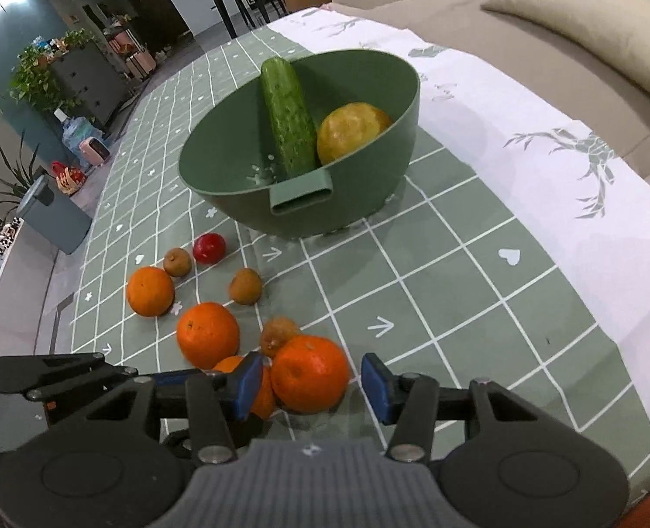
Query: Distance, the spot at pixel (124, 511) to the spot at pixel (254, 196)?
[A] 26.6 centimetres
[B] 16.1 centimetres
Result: B
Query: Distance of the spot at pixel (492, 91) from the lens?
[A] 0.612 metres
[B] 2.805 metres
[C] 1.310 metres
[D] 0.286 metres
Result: D
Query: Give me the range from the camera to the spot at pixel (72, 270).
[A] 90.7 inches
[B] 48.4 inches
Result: B
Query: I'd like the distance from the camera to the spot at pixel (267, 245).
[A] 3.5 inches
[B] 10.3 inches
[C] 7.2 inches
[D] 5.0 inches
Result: B
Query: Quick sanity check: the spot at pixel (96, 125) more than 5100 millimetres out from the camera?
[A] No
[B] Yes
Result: A
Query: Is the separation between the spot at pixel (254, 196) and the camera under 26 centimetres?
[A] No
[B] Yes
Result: B
